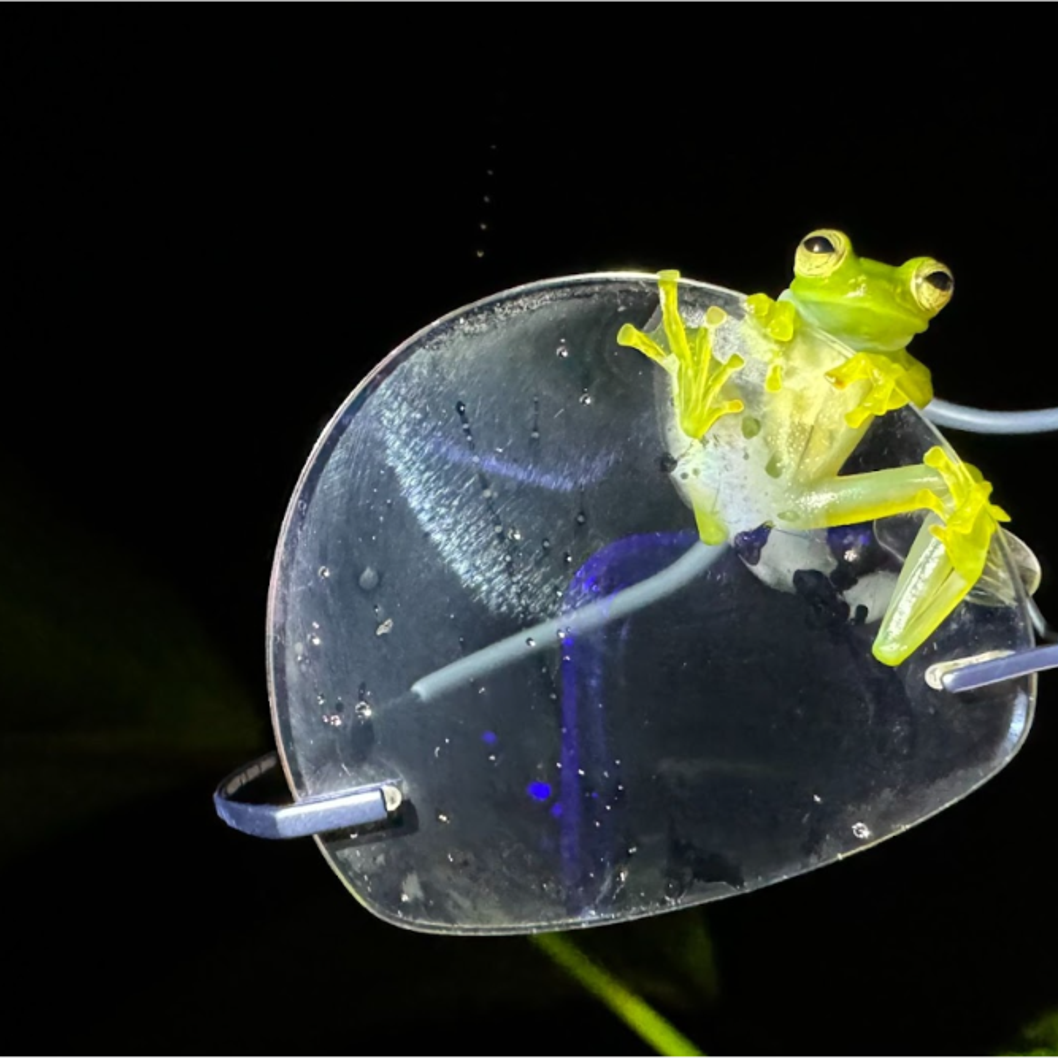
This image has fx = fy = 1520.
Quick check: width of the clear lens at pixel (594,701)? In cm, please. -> I'd estimate 4.8 cm.
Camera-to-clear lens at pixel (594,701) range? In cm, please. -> Around 10.4 cm.
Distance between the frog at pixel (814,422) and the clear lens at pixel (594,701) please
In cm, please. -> It comes to 2.4 cm.
